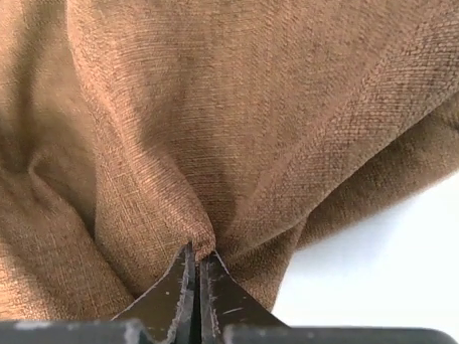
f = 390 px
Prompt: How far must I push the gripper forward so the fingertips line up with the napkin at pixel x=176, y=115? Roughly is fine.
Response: Approx. 4 cm.

